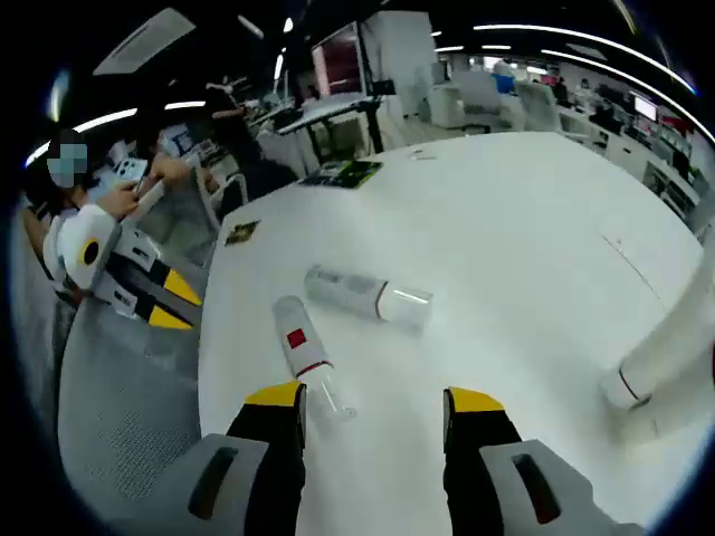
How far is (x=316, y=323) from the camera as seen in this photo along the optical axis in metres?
0.220

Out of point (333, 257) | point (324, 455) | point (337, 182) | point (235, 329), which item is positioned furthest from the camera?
point (337, 182)

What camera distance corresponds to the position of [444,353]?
0.179 metres

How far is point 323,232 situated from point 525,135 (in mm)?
718

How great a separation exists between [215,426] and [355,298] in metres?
0.189

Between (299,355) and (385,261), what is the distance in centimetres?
13.9

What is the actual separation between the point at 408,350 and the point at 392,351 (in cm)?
1.3

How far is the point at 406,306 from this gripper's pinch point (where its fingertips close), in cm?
6.8

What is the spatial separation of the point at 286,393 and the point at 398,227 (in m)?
0.249

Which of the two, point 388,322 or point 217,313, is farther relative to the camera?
point 217,313

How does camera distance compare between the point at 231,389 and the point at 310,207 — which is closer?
the point at 231,389

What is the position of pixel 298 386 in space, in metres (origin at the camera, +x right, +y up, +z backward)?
(-0.032, -0.048, -0.094)

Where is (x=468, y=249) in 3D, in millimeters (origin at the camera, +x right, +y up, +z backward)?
(109, 34, -250)

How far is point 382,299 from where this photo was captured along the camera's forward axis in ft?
0.621

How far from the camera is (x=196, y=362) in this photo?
8.58 inches

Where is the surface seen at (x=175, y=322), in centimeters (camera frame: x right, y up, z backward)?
(-19.7, -4.3, -17.5)

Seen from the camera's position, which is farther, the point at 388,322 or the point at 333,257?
the point at 333,257

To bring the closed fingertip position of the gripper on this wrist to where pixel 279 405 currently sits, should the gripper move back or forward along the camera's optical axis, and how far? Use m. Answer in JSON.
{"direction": "back", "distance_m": 0.051}

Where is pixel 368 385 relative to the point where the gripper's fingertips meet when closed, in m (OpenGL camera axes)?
(-0.014, -0.028, -0.045)

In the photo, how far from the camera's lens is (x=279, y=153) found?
144.9cm

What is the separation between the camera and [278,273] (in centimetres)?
27.7

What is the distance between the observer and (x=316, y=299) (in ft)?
0.782

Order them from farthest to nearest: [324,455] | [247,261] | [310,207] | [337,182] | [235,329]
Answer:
[337,182]
[310,207]
[247,261]
[235,329]
[324,455]

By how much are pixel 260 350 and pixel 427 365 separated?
0.157 meters

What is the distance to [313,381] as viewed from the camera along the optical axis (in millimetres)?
152

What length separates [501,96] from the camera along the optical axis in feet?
5.253

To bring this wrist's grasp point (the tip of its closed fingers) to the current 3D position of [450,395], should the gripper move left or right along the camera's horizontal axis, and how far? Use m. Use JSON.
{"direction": "right", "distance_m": 0.024}
